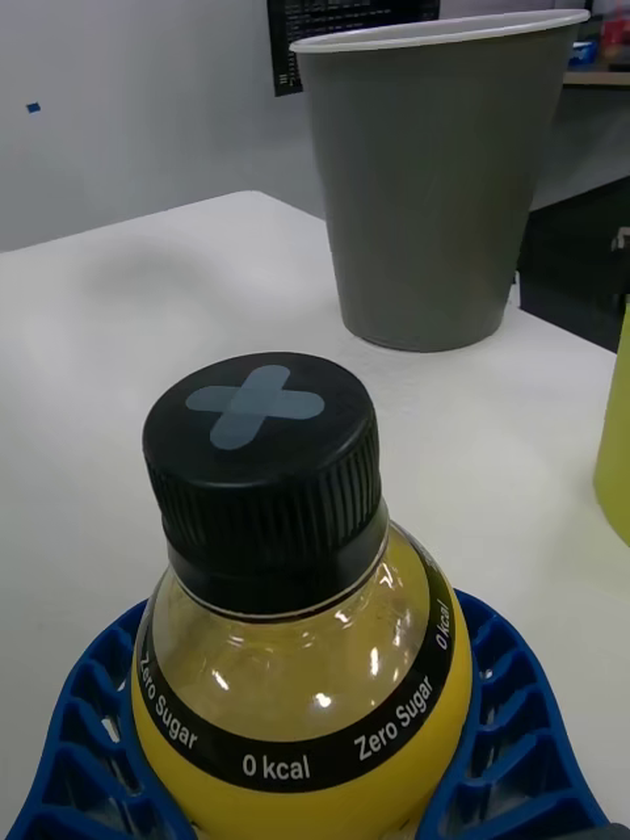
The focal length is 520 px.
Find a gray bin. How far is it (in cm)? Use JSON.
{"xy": [425, 198], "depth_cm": 36.7}
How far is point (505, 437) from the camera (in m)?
0.37
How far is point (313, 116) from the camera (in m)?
0.39
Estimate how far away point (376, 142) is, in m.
0.35
